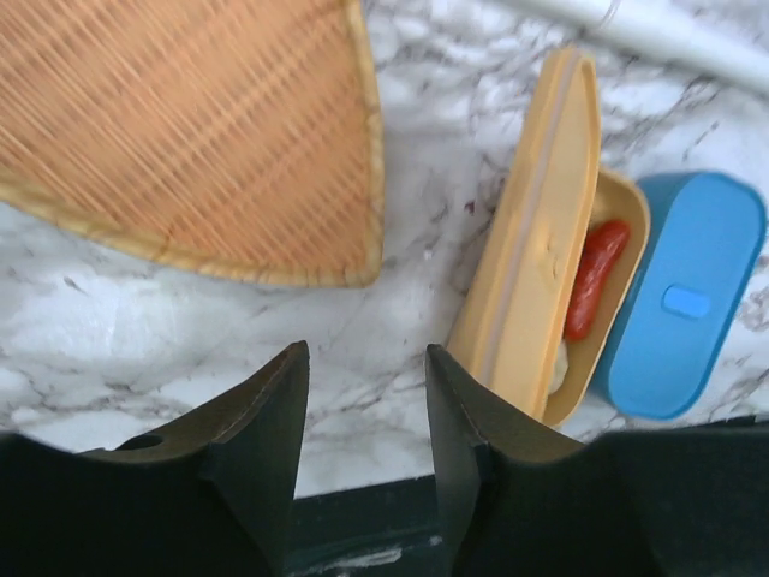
the red sausage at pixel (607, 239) L/R of the jaws: right
the red sausage distance from lens: 335 mm
the blue lid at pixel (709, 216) side relative to gripper (left/right): right
the blue lid along-axis offset from the jaw tips: 178 mm
